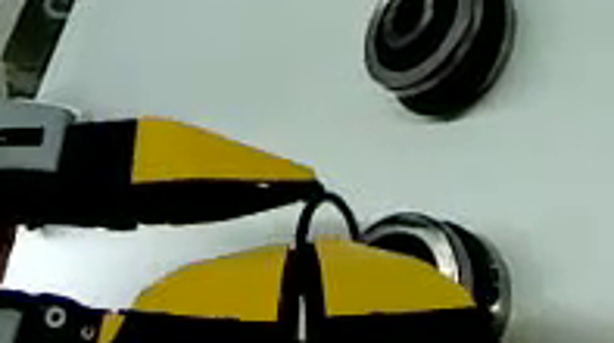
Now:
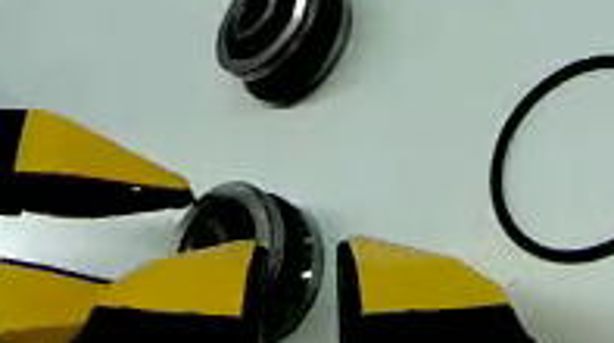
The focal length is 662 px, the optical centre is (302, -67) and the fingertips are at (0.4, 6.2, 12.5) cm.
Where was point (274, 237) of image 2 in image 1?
[461, 270]
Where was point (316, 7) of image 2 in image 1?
[480, 10]
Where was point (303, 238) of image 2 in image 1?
[488, 267]
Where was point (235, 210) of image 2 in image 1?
[416, 245]
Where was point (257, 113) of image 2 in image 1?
[417, 129]
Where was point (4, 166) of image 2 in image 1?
[118, 179]
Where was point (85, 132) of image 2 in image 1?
[203, 134]
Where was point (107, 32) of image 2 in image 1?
[223, 40]
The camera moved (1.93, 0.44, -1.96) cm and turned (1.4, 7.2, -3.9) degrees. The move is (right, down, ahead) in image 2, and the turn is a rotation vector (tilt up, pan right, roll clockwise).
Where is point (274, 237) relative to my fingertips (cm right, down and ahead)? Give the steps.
Same point in image 1: (461, 270)
Lens distortion: too large to triangulate
Depth by eye ≈ 14.3 cm
Right of the camera ≈ -0.6 cm
Down from the camera ≈ 7.1 cm
Offset = (right, down, depth) - fingertips = (-0.6, 7.1, 14.3) - (0.4, 6.2, 12.5) = (-1.0, 0.9, 1.8) cm
Between the fingers? no
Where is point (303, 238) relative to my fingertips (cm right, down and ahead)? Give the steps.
Same point in image 1: (488, 267)
Lens distortion: too large to triangulate
Depth by eye ≈ 14.9 cm
Right of the camera ≈ 0.0 cm
Down from the camera ≈ 7.4 cm
Offset = (right, down, depth) - fingertips = (0.0, 7.4, 14.9) - (0.4, 6.2, 12.5) = (-0.4, 1.2, 2.4) cm
Between the fingers? no
